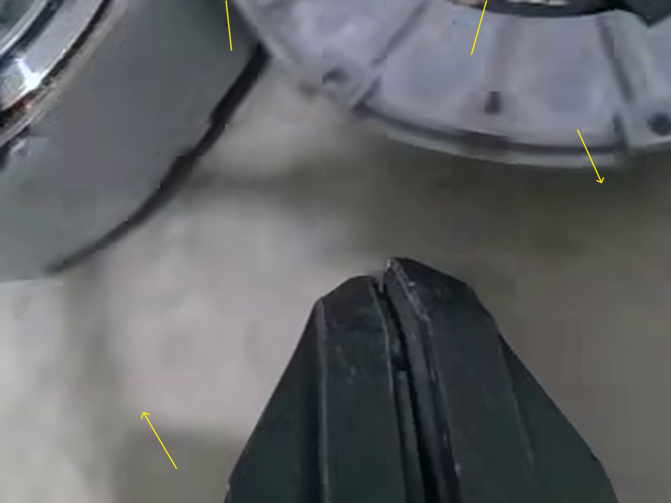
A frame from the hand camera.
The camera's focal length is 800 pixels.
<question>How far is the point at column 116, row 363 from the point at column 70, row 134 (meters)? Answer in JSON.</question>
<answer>{"value_m": 0.035}</answer>
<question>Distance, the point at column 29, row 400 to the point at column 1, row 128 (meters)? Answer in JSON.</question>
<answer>{"value_m": 0.043}</answer>
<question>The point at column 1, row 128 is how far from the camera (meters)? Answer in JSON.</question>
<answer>{"value_m": 0.112}</answer>
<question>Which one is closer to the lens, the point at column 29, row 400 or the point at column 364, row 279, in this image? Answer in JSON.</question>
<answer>{"value": "point at column 364, row 279"}</answer>
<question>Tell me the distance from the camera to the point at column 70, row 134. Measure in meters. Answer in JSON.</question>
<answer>{"value_m": 0.113}</answer>
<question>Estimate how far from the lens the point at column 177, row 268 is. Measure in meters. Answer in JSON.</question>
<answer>{"value_m": 0.126}</answer>
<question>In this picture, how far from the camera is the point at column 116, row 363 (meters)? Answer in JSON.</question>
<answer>{"value_m": 0.122}</answer>
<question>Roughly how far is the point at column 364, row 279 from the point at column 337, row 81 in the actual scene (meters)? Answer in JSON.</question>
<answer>{"value_m": 0.026}</answer>
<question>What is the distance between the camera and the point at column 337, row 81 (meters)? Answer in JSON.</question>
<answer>{"value_m": 0.098}</answer>
